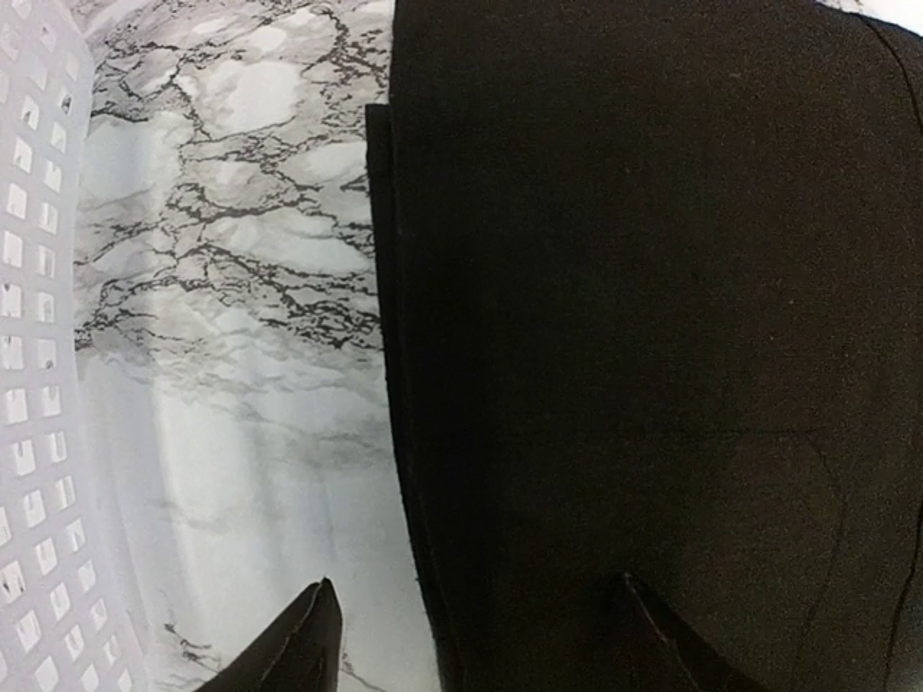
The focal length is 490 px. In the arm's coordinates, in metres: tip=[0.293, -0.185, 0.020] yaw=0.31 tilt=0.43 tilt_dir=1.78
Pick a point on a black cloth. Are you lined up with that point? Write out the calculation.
Black cloth: pixel (649, 238)
Where the gripper would land: (473, 586)
Error right in the picture: about 0.041 m
Error up in the picture: about 0.078 m
Picture right, in the arm's axes = (cos(yaw), sin(yaw)) = (cos(0.31), sin(0.31)) = (0.952, 0.305)
Picture up, in the arm's axes = (-sin(yaw), cos(yaw)) = (-0.305, 0.952)
Move = error right * picture right + error up * picture up = 0.041 * (0.952, 0.305) + 0.078 * (-0.305, 0.952) = (0.015, 0.087) m
New position = tip + move = (0.293, -0.185) + (0.015, 0.087) = (0.308, -0.098) m
Length of the move = sqrt(0.015^2 + 0.087^2) = 0.088 m
Lined up (within 0.02 m)? 0.088 >= 0.02, so no
